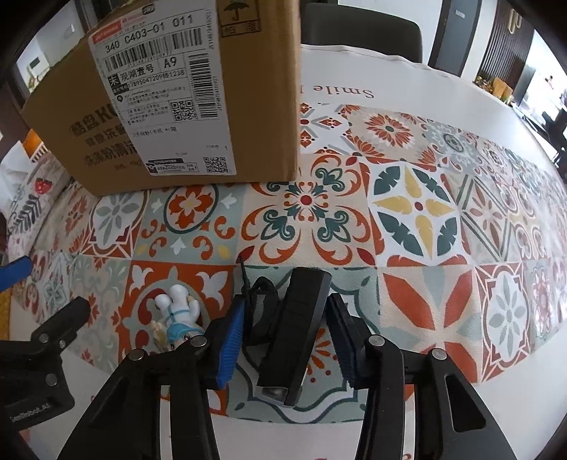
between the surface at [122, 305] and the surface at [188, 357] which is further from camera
The surface at [122, 305].
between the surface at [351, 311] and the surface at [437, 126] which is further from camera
The surface at [437, 126].
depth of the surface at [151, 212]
16.2 centimeters.
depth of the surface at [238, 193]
16.3 centimeters.
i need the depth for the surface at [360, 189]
16.0 centimeters.
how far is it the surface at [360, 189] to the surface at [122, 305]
20.9 centimeters.
